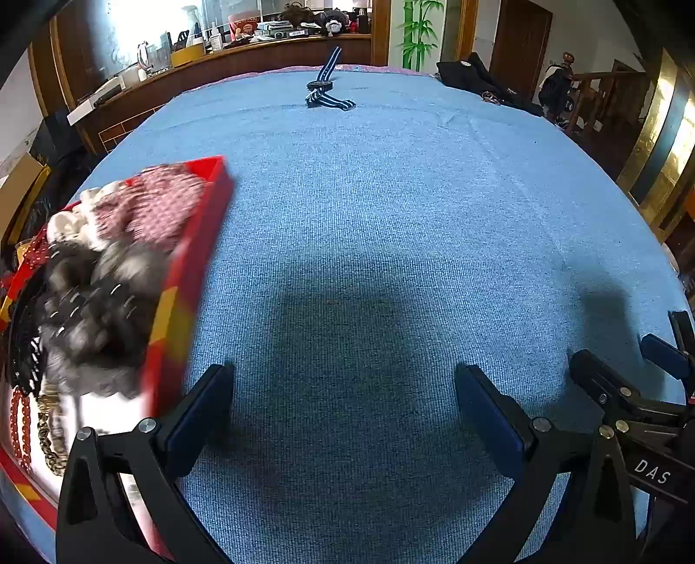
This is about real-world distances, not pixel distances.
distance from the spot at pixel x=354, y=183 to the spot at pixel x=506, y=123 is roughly 13.4 inches
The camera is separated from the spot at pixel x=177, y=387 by 4.0 inches.
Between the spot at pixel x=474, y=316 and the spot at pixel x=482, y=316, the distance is 0.2 inches.
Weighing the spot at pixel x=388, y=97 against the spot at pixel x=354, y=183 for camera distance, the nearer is the spot at pixel x=354, y=183.
